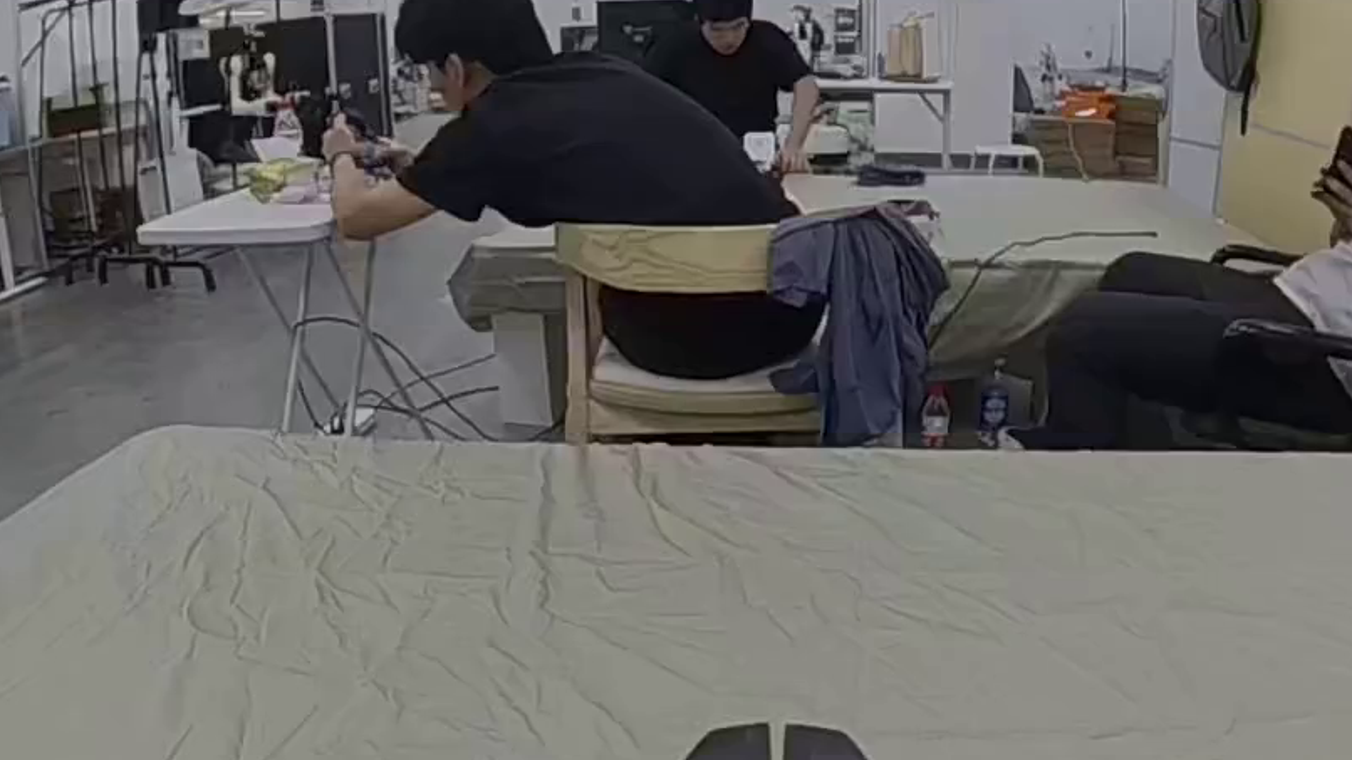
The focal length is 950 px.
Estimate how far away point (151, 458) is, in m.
1.065
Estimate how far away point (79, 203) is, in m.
4.430
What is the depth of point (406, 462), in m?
1.097
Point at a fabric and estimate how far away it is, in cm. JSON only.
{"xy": [743, 88], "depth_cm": 321.3}
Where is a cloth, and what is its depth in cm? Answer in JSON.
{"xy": [866, 267], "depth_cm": 136.2}
